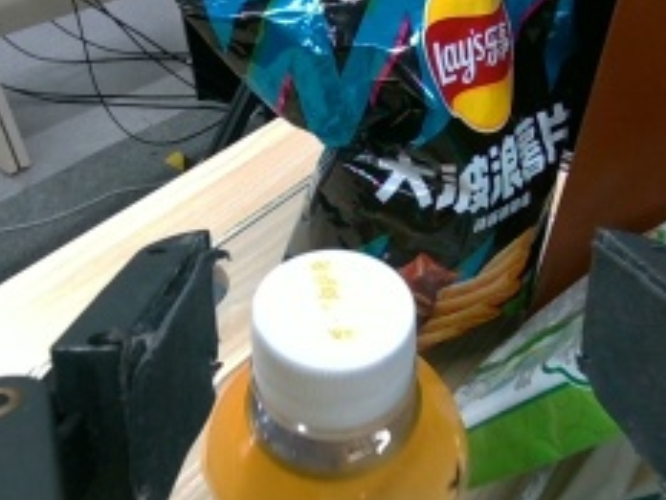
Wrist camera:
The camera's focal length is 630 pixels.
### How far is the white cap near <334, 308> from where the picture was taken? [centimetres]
11.0cm or so.

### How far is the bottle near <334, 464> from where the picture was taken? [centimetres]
11.6cm or so.

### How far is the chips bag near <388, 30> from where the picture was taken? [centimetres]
19.6cm or so.

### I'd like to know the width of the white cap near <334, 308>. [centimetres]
Something like 2.8cm.

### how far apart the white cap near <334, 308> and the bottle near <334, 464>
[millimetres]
Looks like 30mm.

